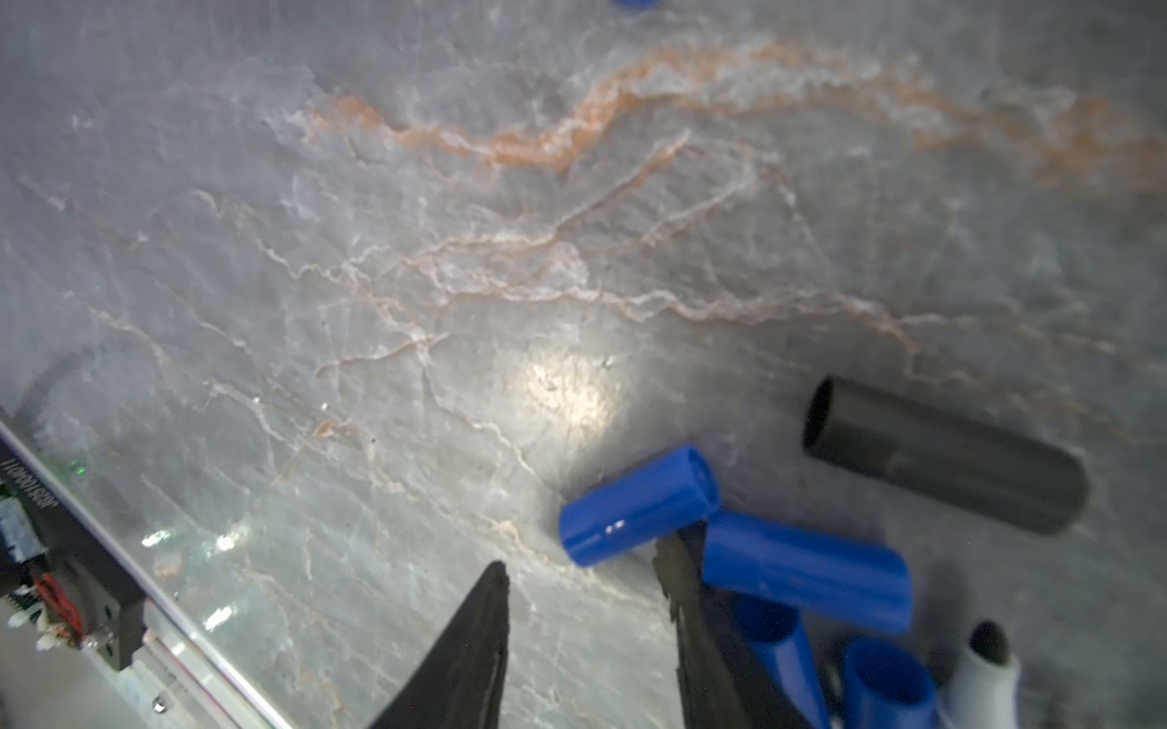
What would the blue plastic cap at pixel 666,494 measure tip to tip? (in inches) Leave out the unit.
=> 1.4
What's the camera's distance to the blue plastic cap at pixel 666,494? (in inches) Leave out the unit.
=> 3.3
